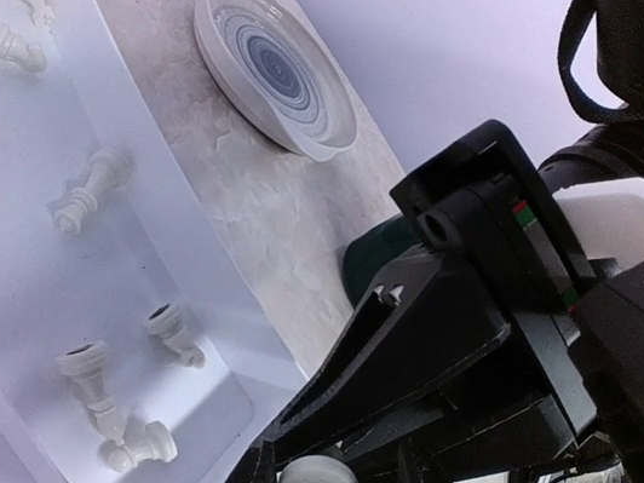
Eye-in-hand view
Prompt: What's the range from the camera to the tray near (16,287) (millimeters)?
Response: 123 millimeters

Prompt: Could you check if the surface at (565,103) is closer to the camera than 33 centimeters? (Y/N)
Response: N

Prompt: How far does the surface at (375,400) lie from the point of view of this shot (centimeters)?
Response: 9.2 centimeters

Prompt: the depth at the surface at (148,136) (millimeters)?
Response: 166 millimeters

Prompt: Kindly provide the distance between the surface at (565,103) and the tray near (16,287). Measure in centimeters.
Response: 61.1 centimeters

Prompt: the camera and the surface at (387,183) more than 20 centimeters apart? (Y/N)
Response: Y

